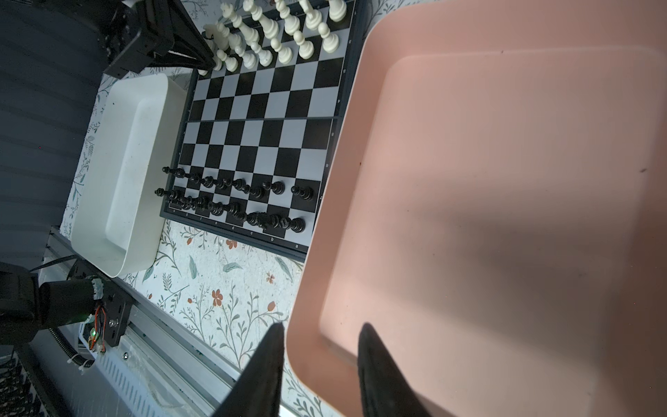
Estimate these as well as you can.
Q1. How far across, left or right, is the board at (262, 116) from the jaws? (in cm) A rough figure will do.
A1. left 6 cm

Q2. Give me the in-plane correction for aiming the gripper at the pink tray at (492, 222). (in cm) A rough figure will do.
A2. right 12 cm / up 0 cm

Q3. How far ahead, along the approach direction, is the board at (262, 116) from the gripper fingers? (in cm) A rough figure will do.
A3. about 20 cm

